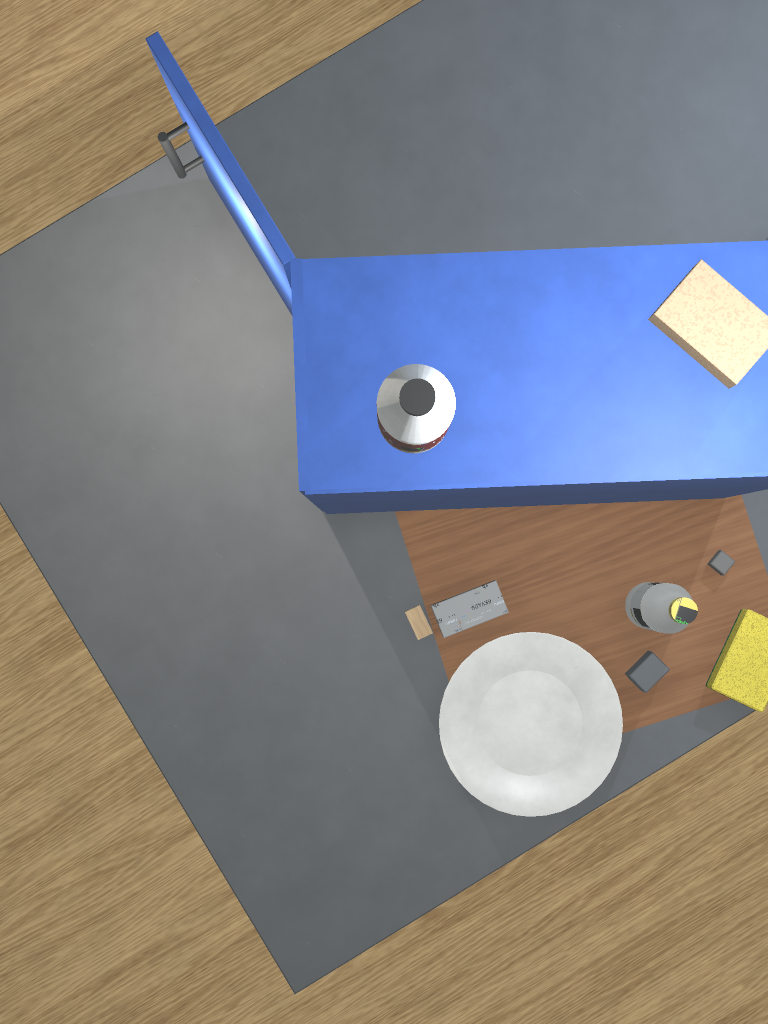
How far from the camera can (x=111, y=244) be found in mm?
1939

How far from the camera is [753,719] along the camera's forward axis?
265.2cm

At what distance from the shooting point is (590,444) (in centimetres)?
140.4

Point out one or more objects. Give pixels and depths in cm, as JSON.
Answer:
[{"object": "block", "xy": [721, 562], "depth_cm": 190.1}, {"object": "sponge", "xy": [744, 662], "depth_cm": 188.1}]

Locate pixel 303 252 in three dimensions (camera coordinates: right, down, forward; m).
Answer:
(-0.104, -0.336, 1.939)

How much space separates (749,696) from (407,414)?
2.706ft

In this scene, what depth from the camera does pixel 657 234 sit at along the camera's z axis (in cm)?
193.9

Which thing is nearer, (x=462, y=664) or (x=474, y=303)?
(x=474, y=303)

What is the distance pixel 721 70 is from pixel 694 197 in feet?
0.558

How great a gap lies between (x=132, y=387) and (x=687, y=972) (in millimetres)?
1474

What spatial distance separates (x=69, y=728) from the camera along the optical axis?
2.652 meters

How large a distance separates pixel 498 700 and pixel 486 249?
58.1 centimetres

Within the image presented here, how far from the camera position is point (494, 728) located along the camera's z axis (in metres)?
1.912

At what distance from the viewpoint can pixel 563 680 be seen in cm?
191.3

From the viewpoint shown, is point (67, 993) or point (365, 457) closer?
point (365, 457)

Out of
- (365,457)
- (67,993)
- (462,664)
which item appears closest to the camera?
(365,457)

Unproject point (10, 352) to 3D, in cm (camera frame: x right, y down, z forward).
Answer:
(-48.2, -20.6, 193.4)

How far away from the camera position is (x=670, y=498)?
1.859 m
